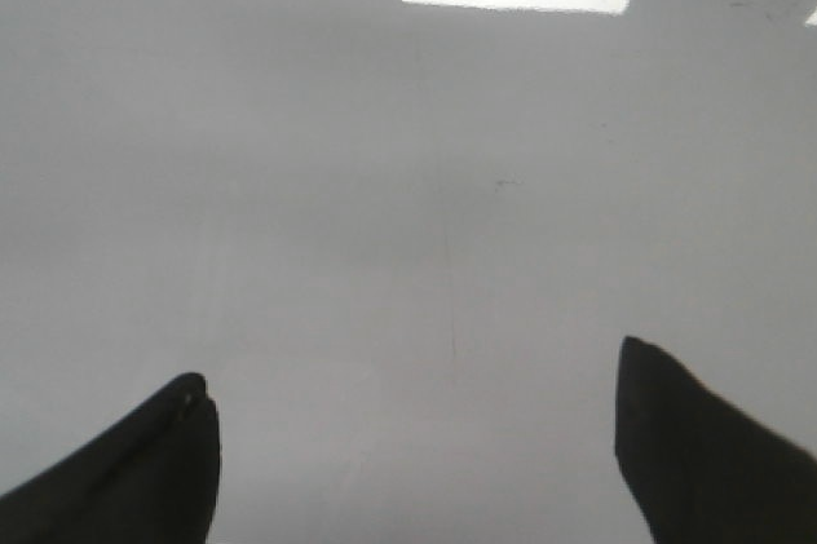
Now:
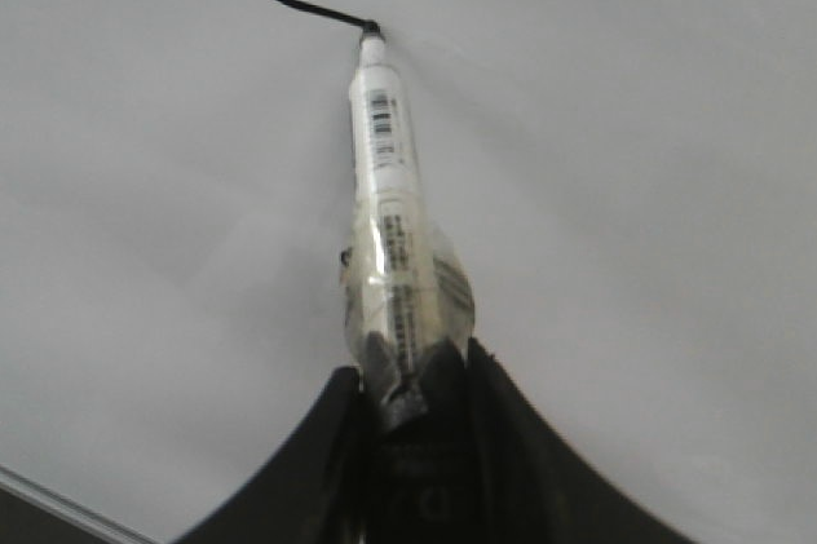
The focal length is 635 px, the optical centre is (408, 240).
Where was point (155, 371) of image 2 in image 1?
[36, 345]
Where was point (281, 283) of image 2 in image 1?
[102, 239]
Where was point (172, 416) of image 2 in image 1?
[60, 382]
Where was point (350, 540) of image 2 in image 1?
on the gripper
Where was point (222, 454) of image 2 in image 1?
[105, 399]
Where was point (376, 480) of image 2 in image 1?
on the gripper
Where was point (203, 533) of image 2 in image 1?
on the gripper
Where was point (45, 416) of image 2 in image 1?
out of view
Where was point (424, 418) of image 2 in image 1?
on the gripper
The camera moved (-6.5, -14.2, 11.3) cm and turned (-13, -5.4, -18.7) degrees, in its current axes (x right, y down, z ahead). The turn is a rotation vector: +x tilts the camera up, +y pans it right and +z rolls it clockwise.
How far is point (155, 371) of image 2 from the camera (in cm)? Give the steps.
Same point in image 1: (36, 345)
Lens distortion: small
With the camera's turn undone = (36, 345) rotated by (13, 5.4, 18.7) degrees = (118, 91)
Disparity in y = 91 - 371 = -280 px
Pixels from centre = 91 - 240 = -149 px
Depth = (focal length · move down - pixels from centre · move ahead) / disparity = (635 · (-14.2) - (-149) · 11.3) / (-280) = (-9017 - (-1683.7)) / (-280) = -7333.3 / (-280) = 26.2 cm
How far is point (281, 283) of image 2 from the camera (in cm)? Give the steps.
Same point in image 1: (102, 239)
Lens distortion: small
With the camera's turn undone = (102, 239) rotated by (13, 5.4, 18.7) degrees = (200, 7)
Disparity in y = 7 - 283 = -276 px
Pixels from centre = 7 - 240 = -233 px
Depth = (focal length · move down - pixels from centre · move ahead) / disparity = (635 · (-14.2) - (-233) · 11.3) / (-276) = (-9017 - (-2632.9)) / (-276) = -6384.1 / (-276) = 23.1 cm
